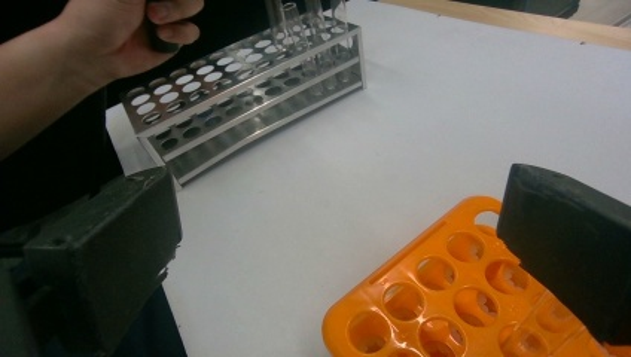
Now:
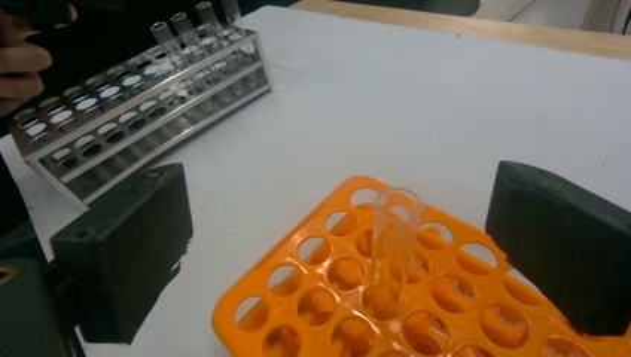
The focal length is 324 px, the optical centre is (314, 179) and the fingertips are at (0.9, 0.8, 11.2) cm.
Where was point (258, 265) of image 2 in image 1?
[371, 280]
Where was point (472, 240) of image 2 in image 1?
out of view
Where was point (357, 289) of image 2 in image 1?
[490, 327]
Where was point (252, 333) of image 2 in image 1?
[368, 355]
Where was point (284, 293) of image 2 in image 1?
[403, 317]
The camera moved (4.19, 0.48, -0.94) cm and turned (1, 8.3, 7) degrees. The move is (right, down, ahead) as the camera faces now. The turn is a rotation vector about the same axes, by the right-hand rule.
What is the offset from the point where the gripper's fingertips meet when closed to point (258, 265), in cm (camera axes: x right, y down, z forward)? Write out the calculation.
Same point in image 1: (371, 280)
Lens distortion: small
Without the rotation = (371, 280) rotated by (-1, -8.3, -7) degrees = (336, 280)
Shift in x = 336 - 258 = 78 px
Pixels from centre = 336 - 314 = 22 px
Depth = (focal length × move right - pixels from centre × move ahead) / shift = (324 × 4.19 - 22 × (-0.94)) / 78 = (1357.56 - (-20.68)) / 78 = 1378.24 / 78 = 17.7 cm
Right of the camera = (x - centre x) × depth / focal length = (258 - 314) × 17.7 / 324 = -3.1 cm
Down from the camera = (y - centre y) × depth / focal length = (265 - 179) × 17.7 / 324 = 4.7 cm
From the fingertips = (right, down, depth) - fingertips = (-3.1, 4.7, 17.7) - (0.9, 0.8, 11.2) = (-4.0, 3.9, 6.5) cm
Would closing now pinch that exact spot? no
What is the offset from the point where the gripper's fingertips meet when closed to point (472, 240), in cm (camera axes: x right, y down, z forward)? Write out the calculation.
Same point in image 1: out of view, so can't triangulate
Depth by eye ≈ 16.1 cm
Right of the camera = (x - centre x) × depth / focal length = (472 - 314) × 16.1 / 324 = 7.9 cm
Down from the camera = (y - centre y) × depth / focal length = (240 - 179) × 16.1 / 324 = 3.0 cm
From the fingertips = (right, down, depth) - fingertips = (7.9, 3.0, 16.1) - (0.9, 0.8, 11.2) = (7.0, 2.2, 4.9) cm
Would closing now pinch that exact spot? no
